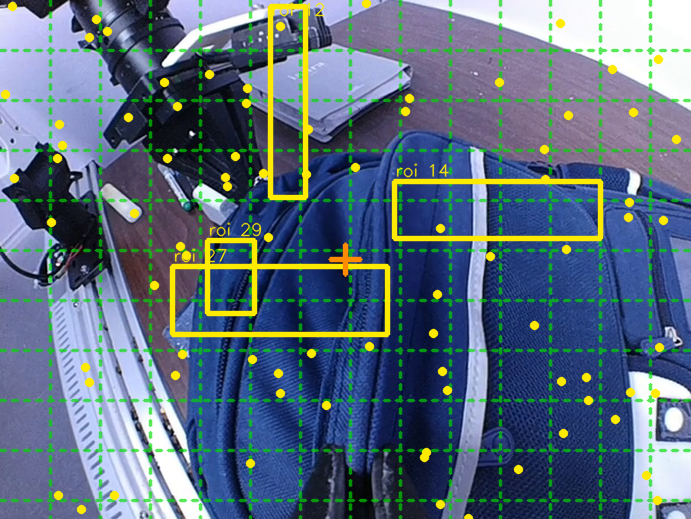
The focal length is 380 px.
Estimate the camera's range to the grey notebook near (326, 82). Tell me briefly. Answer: 0.469 meters from the camera.
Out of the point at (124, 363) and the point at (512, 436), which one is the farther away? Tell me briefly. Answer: The point at (124, 363) is farther.
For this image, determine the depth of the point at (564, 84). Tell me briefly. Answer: Depth: 0.424 meters.
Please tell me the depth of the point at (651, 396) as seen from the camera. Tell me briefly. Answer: The point at (651, 396) sits about 0.164 meters away.
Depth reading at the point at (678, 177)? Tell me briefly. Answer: 0.305 meters.
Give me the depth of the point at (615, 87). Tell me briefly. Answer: Looks like 0.406 meters.
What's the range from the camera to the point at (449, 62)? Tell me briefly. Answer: It's roughly 0.501 meters from the lens.
